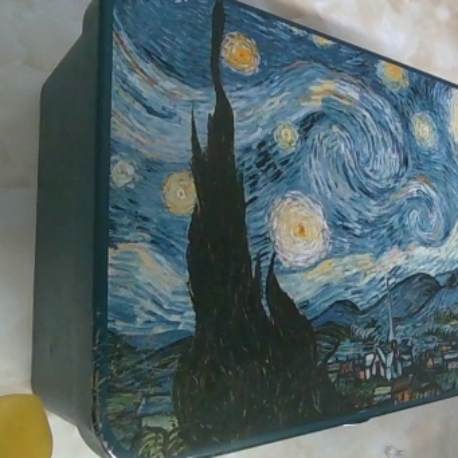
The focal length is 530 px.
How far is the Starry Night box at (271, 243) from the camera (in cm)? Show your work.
Real span: about 12.7 cm
Edge pixels: (265, 442), (279, 18)
Span in pixels = sqrt((279 - 265)^2 + (442 - 18)^2) = 424 px
Distance = focal length * real span / span in pixels = 530 * 12.7 / 424 = 15.9 cm
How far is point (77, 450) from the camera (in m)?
0.184
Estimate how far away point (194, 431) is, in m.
0.133
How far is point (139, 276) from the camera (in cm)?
12.9
